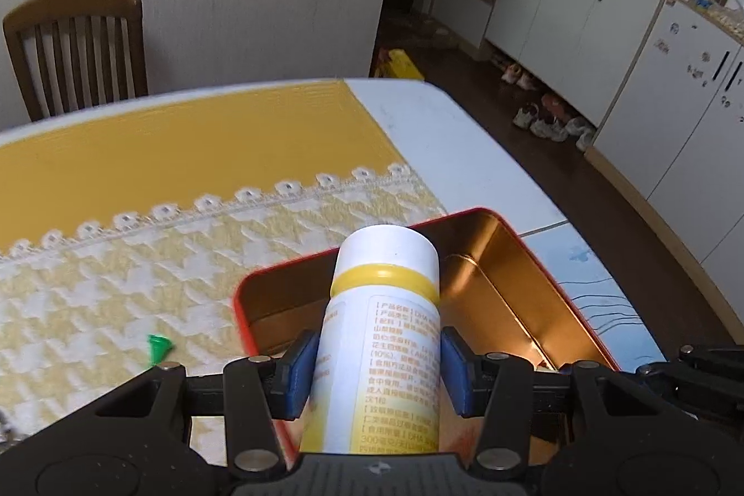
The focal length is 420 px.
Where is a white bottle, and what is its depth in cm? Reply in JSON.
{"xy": [375, 383], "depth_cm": 11.4}
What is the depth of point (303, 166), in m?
0.368
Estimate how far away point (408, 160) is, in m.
0.406
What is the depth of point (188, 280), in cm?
27.2
